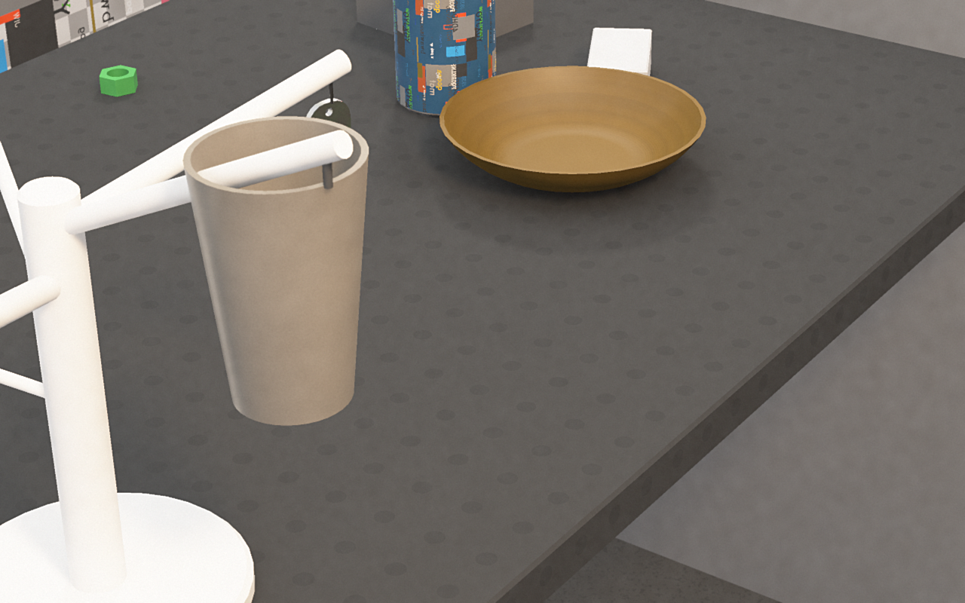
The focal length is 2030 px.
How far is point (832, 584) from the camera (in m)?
2.139
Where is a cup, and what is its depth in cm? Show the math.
Pixel: (283, 270)
Edges: (259, 421), (278, 117)
Size in the image = sqrt((278 - 259)**2 + (421 - 117)**2) = 305 px
Physical size ~ 12.7 cm
Depth = focal length * physical size / size in the image = 2030 * 12.7 / 305 = 84.5 cm
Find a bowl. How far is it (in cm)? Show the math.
Pixel: (572, 127)
Edges: (442, 129), (703, 129)
Size in the image = 703 - 442 = 261 px
Physical size ~ 17.8 cm
Depth = focal length * physical size / size in the image = 2030 * 17.8 / 261 = 138.4 cm
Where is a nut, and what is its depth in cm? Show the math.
Pixel: (118, 81)
Edges: (100, 83), (136, 79)
Size in the image = sqrt((136 - 100)**2 + (83 - 79)**2) = 36 px
Physical size ~ 2.7 cm
Depth = focal length * physical size / size in the image = 2030 * 2.7 / 36 = 152.2 cm
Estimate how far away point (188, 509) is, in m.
1.028
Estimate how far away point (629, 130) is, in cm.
144.1
